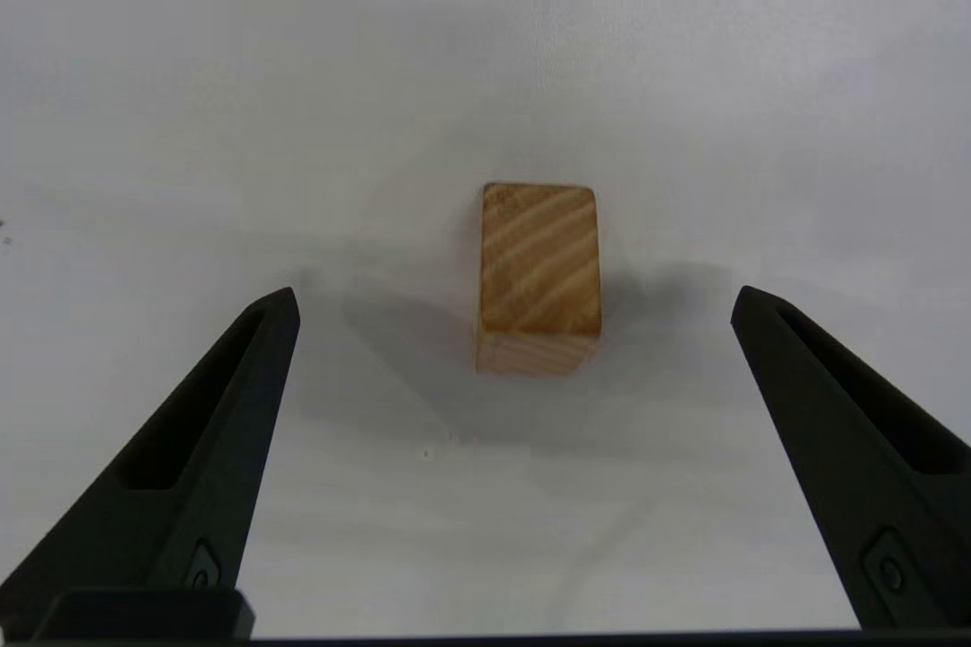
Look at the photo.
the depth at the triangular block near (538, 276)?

about 118 millimeters

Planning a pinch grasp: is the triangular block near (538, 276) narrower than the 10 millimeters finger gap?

no

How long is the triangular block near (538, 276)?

about 46 millimeters

